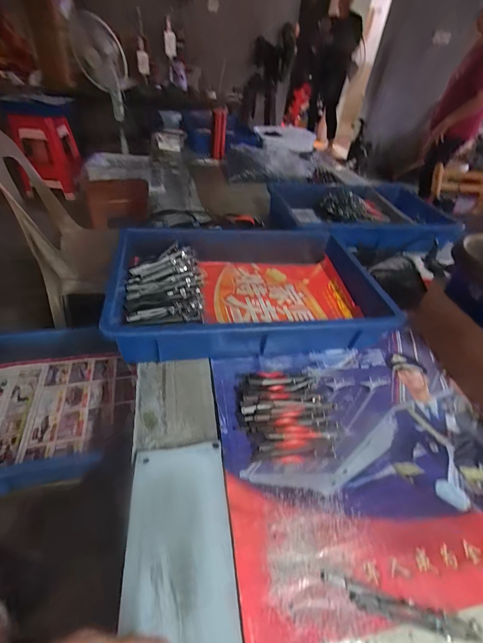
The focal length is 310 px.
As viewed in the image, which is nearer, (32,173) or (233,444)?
(233,444)

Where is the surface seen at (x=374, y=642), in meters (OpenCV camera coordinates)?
(0.108, 0.261, 0.250)

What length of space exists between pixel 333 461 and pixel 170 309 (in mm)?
297

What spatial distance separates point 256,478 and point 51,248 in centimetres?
92.2

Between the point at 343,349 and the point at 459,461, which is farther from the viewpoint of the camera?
the point at 343,349

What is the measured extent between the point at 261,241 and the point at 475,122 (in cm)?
216.7

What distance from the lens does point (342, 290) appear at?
0.611 meters

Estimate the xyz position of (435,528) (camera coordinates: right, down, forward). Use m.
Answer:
(0.201, 0.215, 0.319)

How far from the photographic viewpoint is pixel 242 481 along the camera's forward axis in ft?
1.087

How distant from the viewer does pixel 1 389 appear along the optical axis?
1.921 ft

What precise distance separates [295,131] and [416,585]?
5.347 ft

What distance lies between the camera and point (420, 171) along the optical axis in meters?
2.349

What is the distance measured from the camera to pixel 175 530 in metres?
0.284

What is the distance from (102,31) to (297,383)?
2.673 metres

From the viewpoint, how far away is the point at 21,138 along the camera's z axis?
208.4cm

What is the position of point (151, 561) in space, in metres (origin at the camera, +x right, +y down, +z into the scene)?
(-0.078, 0.208, 0.266)

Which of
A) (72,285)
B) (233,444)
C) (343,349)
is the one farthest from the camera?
(72,285)

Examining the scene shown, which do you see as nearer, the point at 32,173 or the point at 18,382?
the point at 18,382

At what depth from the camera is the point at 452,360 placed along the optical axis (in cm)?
50.1

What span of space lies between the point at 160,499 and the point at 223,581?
0.289 ft

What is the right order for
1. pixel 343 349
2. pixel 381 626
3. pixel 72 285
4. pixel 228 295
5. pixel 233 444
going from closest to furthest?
pixel 381 626 < pixel 233 444 < pixel 343 349 < pixel 228 295 < pixel 72 285

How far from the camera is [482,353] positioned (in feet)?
1.503

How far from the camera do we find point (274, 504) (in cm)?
31.8
